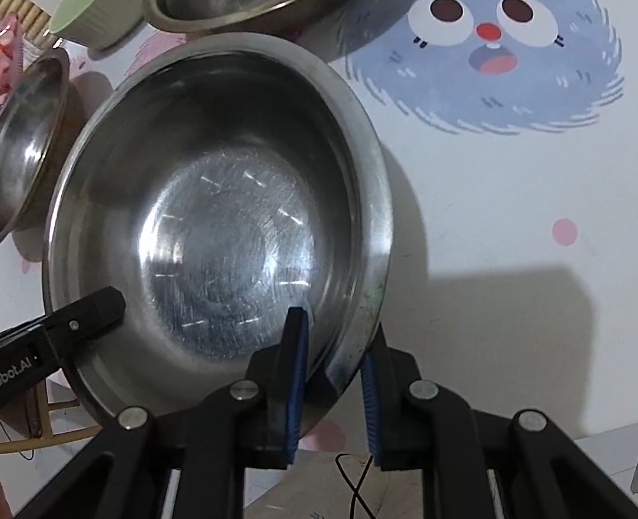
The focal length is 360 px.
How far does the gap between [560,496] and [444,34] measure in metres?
0.21

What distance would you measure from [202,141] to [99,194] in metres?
0.07

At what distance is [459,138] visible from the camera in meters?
0.16

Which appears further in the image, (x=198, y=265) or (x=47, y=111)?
(x=47, y=111)

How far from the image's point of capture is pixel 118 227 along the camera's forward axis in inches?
7.22

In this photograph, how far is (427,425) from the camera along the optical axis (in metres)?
0.07

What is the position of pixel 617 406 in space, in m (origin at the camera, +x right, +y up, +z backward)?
(0.139, -0.074, -0.117)

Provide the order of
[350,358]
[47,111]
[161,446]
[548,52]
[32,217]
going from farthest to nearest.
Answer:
[47,111], [32,217], [548,52], [350,358], [161,446]

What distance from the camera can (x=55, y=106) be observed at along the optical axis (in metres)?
0.26

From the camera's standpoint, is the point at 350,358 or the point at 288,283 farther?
the point at 288,283

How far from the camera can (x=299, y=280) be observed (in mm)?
163

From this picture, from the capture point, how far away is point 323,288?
154 millimetres

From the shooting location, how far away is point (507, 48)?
15.3 cm

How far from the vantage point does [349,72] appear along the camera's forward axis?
179 mm

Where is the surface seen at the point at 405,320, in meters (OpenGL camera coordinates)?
(0.038, -0.027, -0.155)

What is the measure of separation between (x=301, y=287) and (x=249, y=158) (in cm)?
7.0

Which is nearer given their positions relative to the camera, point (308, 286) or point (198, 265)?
point (308, 286)

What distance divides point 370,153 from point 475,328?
90mm

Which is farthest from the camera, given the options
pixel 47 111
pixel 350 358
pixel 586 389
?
pixel 47 111

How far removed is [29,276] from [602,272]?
41.0 cm

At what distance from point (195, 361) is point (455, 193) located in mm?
152

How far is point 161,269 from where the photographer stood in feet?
0.61

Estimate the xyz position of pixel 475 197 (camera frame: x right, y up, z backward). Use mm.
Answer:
(71, 28, -152)
